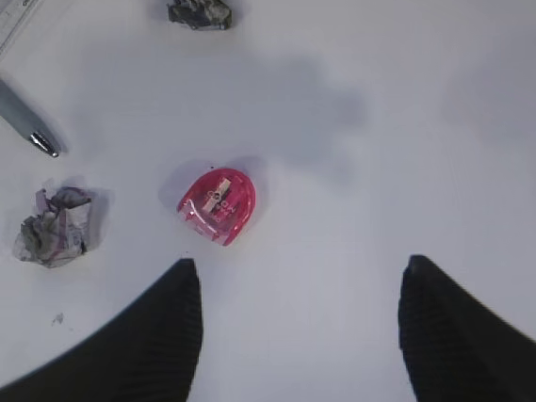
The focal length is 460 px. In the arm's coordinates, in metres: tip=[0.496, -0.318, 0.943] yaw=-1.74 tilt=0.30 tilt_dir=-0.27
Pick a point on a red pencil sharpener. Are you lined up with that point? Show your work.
Red pencil sharpener: pixel (217, 207)
Going straight down, the gripper lands at: (285, 183)
Offset right in the image ≈ -0.038 m
Offset up in the image ≈ -0.011 m
Image right, in the arm's axes = (cos(yaw), sin(yaw)) = (cos(-1.74), sin(-1.74)) = (-0.168, -0.986)
Image up, in the arm's axes = (-sin(yaw), cos(yaw)) = (0.986, -0.168)
Move = offset right · image right + offset up · image up = -0.038 · (-0.168, -0.986) + (-0.011) · (0.986, -0.168) = (-0.004, 0.039) m
Target = tip + move = (0.496, -0.318) + (-0.004, 0.039) = (0.492, -0.279) m
Distance to move = √((-0.004)² + 0.039²) = 0.039 m
Lined up (within 0.02 m)? 0.039 ≥ 0.02, so no
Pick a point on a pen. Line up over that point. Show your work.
Pen: pixel (25, 122)
Going straight down, the gripper lands at: (285, 183)
Offset right in the image ≈ -0.141 m
Offset up in the image ≈ 0.037 m
Image right, in the arm's axes = (cos(yaw), sin(yaw)) = (cos(-1.74), sin(-1.74)) = (-0.168, -0.986)
Image up, in the arm's axes = (-sin(yaw), cos(yaw)) = (0.986, -0.168)
Move = offset right · image right + offset up · image up = -0.141 · (-0.168, -0.986) + 0.037 · (0.986, -0.168) = (0.060, 0.133) m
Target = tip + move = (0.496, -0.318) + (0.060, 0.133) = (0.556, -0.185) m
Distance to move = √(0.060² + 0.133²) = 0.146 m
Lined up before the move (within 0.02 m)? 0.146 ≥ 0.02, so no
